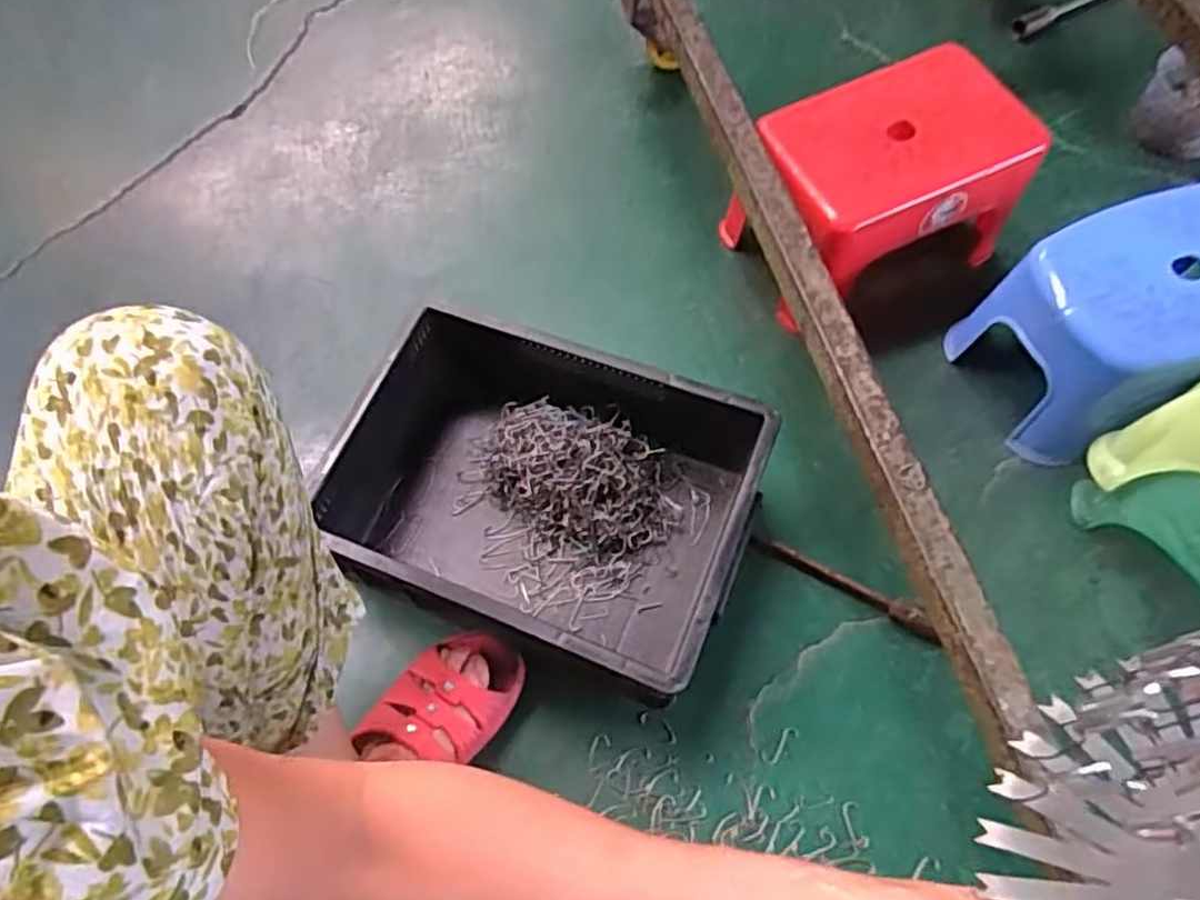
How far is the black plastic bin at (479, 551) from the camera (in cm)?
67.5
